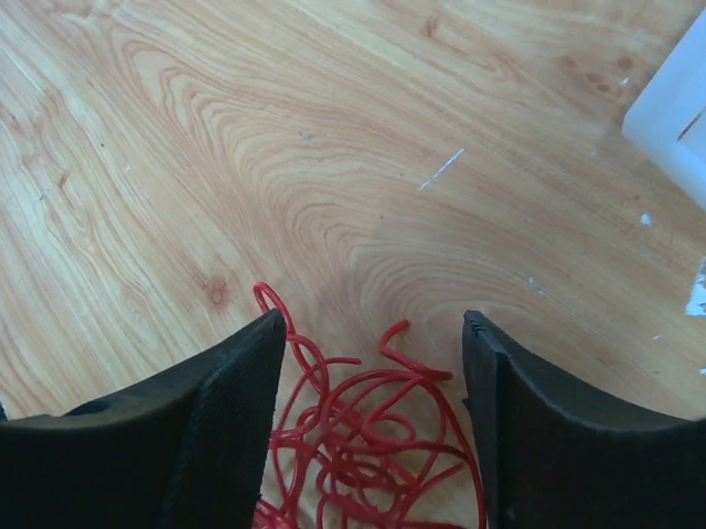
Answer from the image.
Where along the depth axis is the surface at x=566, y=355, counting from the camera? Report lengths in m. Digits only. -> 0.140
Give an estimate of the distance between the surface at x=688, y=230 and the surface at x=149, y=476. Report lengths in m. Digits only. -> 0.151
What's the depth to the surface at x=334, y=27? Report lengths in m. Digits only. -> 0.217
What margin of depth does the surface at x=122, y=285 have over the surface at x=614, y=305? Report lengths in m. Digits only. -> 0.089
